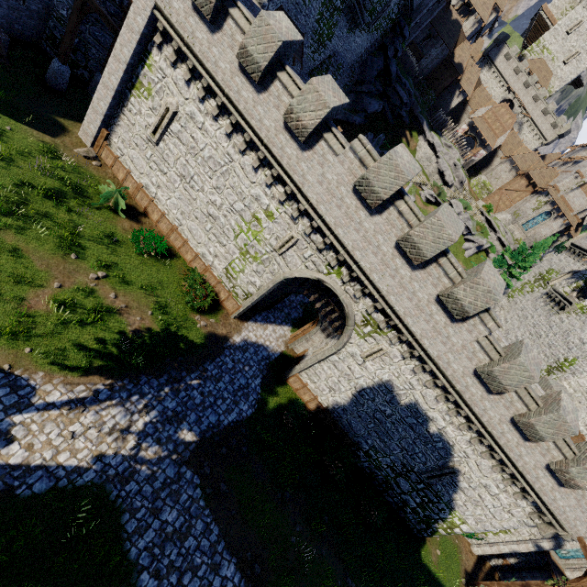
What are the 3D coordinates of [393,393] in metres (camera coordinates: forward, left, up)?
(16.20, -5.54, -5.54)

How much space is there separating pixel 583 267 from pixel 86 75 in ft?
146

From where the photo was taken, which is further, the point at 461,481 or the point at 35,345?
the point at 461,481

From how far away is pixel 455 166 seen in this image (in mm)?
42969

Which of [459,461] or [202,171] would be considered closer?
[202,171]

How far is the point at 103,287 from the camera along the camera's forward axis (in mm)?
13203

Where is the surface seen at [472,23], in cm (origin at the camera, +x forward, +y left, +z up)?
(4225, -2581, 3888)

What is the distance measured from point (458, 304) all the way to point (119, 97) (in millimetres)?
19398

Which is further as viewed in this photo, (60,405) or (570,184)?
(570,184)

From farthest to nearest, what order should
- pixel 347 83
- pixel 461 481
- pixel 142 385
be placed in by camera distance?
1. pixel 347 83
2. pixel 461 481
3. pixel 142 385

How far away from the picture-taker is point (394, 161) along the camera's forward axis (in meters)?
11.1

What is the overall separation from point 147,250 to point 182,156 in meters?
5.32

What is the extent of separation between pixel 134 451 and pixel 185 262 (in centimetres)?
1030

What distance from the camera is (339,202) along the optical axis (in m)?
12.9

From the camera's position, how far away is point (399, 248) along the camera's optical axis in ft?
41.8

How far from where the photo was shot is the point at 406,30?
30.3 metres

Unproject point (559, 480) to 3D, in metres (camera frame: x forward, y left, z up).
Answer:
(14.15, -12.80, -9.00)

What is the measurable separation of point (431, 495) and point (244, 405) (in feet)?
42.9

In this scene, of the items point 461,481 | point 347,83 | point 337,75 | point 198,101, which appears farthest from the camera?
point 347,83

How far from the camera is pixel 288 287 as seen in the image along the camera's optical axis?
1892cm

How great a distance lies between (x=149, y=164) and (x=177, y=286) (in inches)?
273

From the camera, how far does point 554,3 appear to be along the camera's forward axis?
176 feet

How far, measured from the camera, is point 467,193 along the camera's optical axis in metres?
46.0
